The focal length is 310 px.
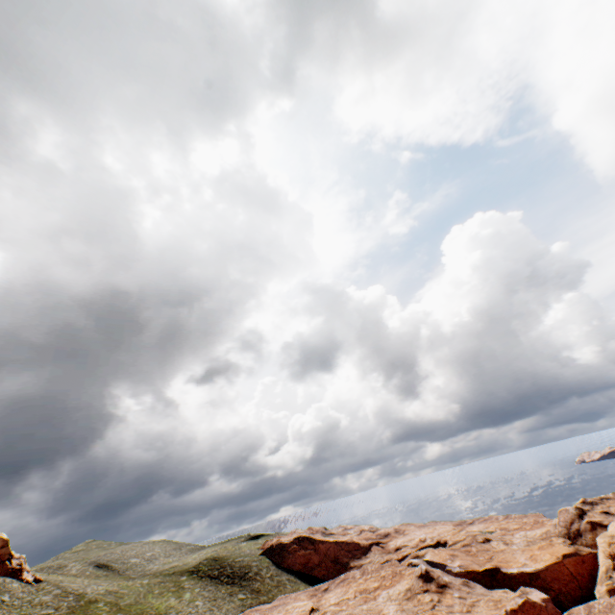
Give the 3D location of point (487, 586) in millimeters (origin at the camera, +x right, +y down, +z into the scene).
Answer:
(29681, 45986, 50656)

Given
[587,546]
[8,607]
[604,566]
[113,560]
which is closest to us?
[604,566]

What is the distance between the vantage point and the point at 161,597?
56500mm

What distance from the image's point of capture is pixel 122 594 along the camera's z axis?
57.0 m

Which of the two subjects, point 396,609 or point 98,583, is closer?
point 396,609

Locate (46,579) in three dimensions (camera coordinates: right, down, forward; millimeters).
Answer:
(-50270, 52492, 59250)

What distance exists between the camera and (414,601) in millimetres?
44781

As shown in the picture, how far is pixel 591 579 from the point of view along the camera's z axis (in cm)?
4719

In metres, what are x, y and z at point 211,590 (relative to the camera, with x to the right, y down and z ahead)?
(-18.13, 53.67, 58.31)

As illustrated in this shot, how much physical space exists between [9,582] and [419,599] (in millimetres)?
69775

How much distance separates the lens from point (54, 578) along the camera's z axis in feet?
200

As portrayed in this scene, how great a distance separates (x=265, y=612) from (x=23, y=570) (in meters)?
48.2

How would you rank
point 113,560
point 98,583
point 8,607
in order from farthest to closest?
point 113,560
point 98,583
point 8,607

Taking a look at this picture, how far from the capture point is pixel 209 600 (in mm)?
55469

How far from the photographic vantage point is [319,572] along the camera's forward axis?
2670 inches

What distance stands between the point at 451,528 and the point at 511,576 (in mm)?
32145

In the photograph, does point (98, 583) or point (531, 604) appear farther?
point (98, 583)

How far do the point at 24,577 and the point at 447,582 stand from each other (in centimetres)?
7569

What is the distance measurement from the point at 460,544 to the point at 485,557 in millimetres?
5462

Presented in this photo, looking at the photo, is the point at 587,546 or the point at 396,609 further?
the point at 587,546

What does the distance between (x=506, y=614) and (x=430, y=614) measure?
8.33 m

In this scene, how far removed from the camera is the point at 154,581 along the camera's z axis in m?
62.0

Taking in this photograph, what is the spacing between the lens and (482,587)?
4700cm
